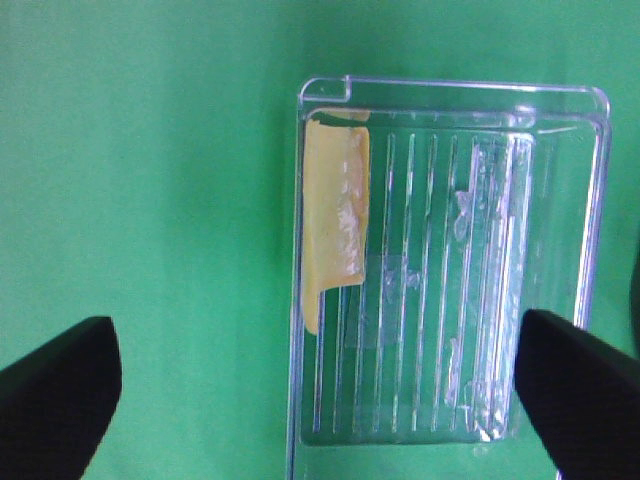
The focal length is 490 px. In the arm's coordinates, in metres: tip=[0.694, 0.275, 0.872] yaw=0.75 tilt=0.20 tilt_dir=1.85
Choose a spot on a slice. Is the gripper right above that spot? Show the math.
Slice: at (336, 150)
Going straight down, the gripper lands at: (291, 240)
Gap right in the image ≈ 0.023 m
Gap up in the image ≈ 0.042 m
Image right, in the arm's axes = (cos(yaw), sin(yaw)) = (cos(0.75), sin(0.75)) = (0.732, 0.682)
Image up, in the arm's axes = (-sin(yaw), cos(yaw)) = (-0.682, 0.732)
Move = gap right · image right + gap up · image up = 0.023 · (0.732, 0.682) + 0.042 · (-0.682, 0.732) = (-0.012, 0.046) m
Target = tip + move = (0.694, 0.275) + (-0.012, 0.046) = (0.682, 0.321) m
Length of the move = √((-0.012)² + 0.046²) = 0.048 m
Lined up (within 0.02 m)? 0.048 ≥ 0.02, so no
